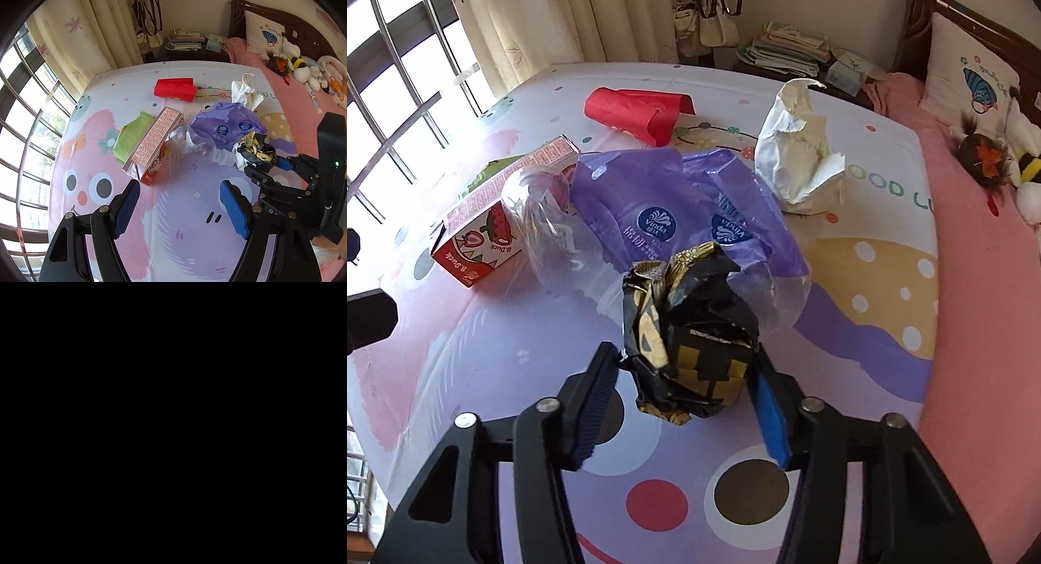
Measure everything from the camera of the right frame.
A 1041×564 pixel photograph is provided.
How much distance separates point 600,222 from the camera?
0.523 ft

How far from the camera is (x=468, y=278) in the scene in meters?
0.18

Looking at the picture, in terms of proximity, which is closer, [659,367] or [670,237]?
[659,367]

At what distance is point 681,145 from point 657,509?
0.28 metres

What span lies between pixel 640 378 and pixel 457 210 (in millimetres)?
194

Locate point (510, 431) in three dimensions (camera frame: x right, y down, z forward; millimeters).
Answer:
(-51, 43, 63)

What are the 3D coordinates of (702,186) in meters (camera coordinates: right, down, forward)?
(0.004, -0.050, 0.149)

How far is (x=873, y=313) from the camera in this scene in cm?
16.9

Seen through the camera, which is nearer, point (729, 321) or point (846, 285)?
point (729, 321)

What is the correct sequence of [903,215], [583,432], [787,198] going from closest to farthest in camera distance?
1. [583,432]
2. [787,198]
3. [903,215]

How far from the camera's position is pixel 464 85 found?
1.372 feet

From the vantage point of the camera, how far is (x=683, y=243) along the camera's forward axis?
16.3 centimetres

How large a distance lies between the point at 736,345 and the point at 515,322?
16.4 centimetres

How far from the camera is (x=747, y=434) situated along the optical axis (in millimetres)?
143

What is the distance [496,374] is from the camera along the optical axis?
0.16m

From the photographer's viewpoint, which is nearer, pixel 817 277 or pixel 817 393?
pixel 817 393

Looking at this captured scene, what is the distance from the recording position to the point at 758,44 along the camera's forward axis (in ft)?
2.24

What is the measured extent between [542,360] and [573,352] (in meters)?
0.02

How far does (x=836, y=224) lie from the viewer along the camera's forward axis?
0.666 ft

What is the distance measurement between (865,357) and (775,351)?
0.06m

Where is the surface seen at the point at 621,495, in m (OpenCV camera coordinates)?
(-0.040, 0.121, 0.129)

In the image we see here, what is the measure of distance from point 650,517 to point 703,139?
0.30m

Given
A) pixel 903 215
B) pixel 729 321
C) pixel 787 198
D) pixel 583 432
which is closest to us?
pixel 583 432
